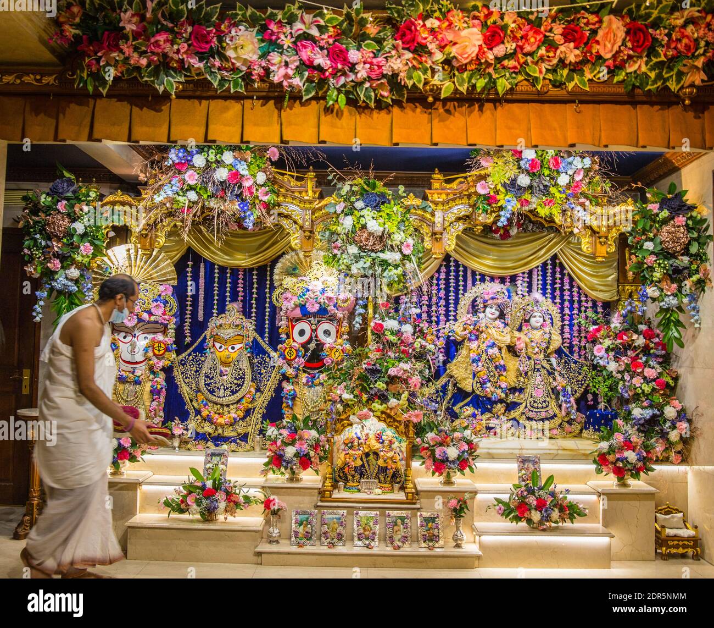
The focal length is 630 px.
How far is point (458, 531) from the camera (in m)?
5.422
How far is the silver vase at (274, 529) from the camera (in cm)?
547.7
